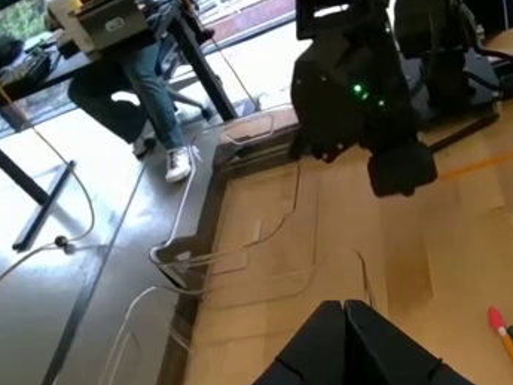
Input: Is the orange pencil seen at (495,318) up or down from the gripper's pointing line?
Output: Move down.
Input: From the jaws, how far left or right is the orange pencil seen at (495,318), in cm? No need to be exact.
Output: About 17cm to the right, I think.
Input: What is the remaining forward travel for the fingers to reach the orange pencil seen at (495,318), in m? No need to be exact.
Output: Around 0.30m forward.
